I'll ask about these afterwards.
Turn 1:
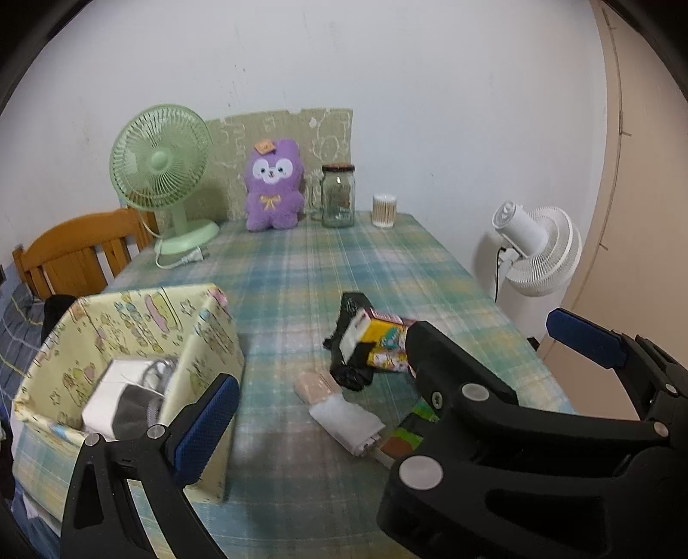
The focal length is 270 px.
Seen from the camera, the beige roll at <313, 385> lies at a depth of 22 centimetres.
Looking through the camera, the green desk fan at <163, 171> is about 36 centimetres away.
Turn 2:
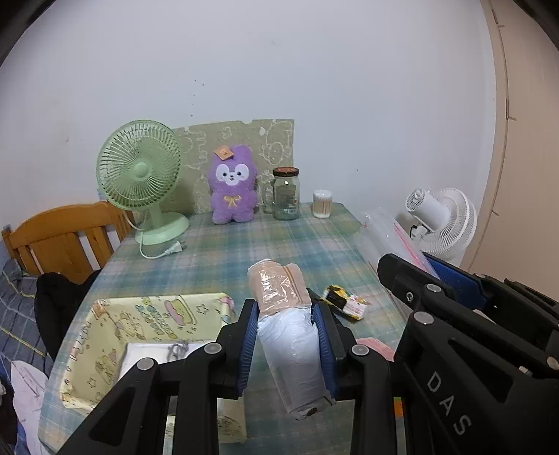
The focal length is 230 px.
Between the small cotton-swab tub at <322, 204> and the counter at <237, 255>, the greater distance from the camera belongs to the small cotton-swab tub.
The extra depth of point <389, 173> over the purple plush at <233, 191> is 16 centimetres.
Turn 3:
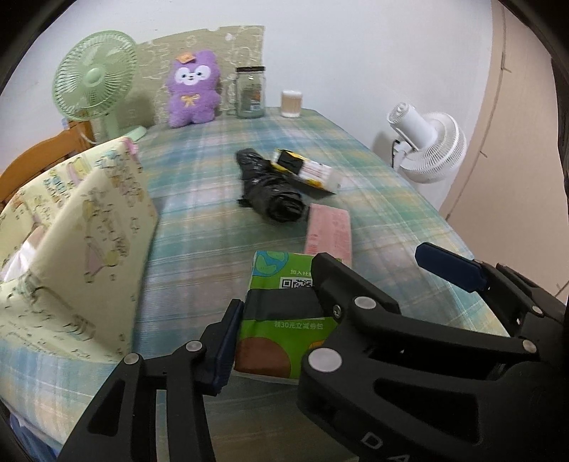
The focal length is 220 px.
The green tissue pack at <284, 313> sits 10 centimetres from the camera.
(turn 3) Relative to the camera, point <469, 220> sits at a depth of 88 centimetres.
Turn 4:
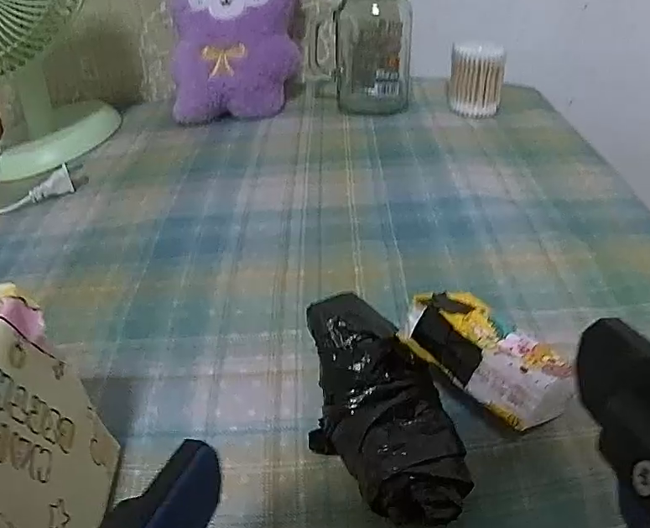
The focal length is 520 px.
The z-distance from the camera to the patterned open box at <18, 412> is 14 centimetres.
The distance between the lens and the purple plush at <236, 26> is 47 centimetres.
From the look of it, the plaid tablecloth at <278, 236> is 34 centimetres from the camera.
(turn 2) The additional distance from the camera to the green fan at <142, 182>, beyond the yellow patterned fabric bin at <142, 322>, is 19 centimetres.
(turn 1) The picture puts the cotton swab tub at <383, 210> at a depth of 57 centimetres.
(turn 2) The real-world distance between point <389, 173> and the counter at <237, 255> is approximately 63 centimetres.
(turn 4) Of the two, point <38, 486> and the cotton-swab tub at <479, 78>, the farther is the cotton-swab tub at <479, 78>.
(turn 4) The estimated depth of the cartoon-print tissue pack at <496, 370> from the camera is 19 centimetres.
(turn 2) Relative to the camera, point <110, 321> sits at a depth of 23 centimetres.
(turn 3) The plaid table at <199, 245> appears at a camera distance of 18 centimetres.
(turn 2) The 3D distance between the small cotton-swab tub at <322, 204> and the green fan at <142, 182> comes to 48 centimetres.
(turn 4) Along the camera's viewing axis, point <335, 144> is 46 centimetres out.
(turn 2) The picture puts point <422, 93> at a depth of 63 centimetres.
